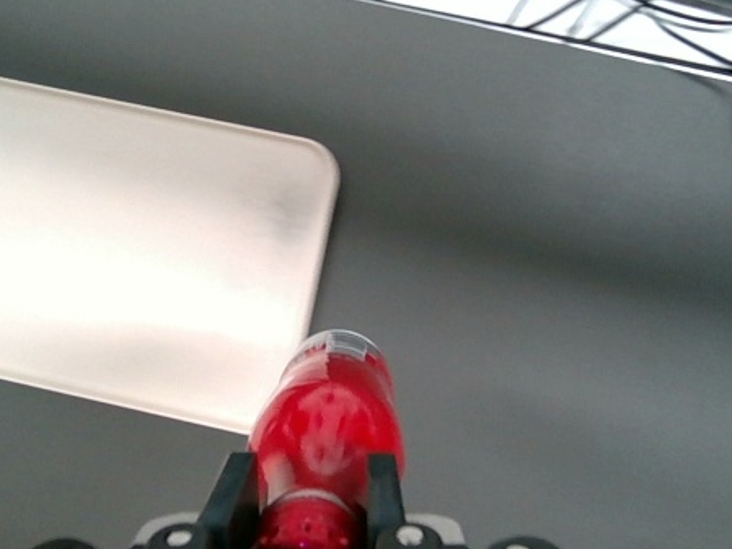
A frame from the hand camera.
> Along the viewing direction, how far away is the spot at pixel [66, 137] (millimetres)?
558 millimetres
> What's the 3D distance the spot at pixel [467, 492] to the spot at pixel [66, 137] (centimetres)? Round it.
48 centimetres
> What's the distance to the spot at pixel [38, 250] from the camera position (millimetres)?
560 millimetres
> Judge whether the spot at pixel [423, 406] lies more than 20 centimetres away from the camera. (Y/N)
Y
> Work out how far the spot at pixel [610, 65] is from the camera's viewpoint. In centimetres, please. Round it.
56 centimetres
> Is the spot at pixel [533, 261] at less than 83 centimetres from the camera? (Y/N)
Y
